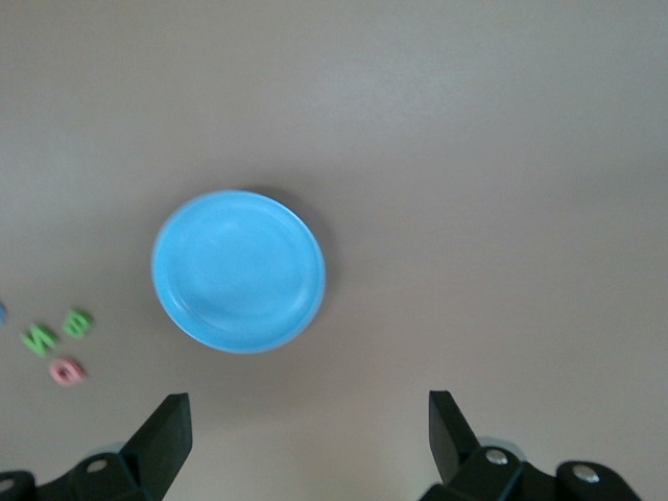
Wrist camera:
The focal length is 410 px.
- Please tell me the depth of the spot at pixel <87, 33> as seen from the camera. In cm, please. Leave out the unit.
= 42.2
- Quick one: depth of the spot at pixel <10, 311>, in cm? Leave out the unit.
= 50.5
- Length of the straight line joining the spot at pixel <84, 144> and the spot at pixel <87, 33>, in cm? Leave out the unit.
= 11.5
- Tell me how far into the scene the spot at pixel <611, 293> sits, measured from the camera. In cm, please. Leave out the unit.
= 51.1
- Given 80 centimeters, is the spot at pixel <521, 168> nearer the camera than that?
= Yes.
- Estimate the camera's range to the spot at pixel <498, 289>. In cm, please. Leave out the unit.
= 50.7
